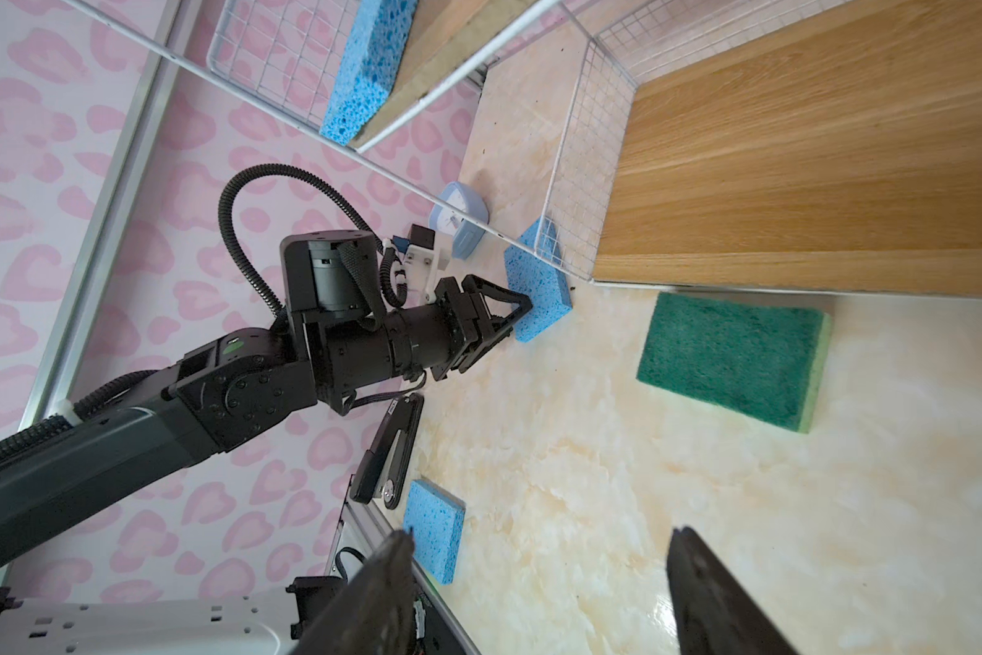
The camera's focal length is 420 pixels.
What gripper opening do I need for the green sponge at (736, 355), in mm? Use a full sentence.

The span of the green sponge at (736, 355) from edge to edge is 65 mm.

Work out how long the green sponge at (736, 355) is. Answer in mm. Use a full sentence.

The length of the green sponge at (736, 355) is about 115 mm.

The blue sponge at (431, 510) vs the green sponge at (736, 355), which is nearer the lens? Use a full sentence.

Weighing the blue sponge at (431, 510) against the green sponge at (736, 355) for camera distance, the nearer is the green sponge.

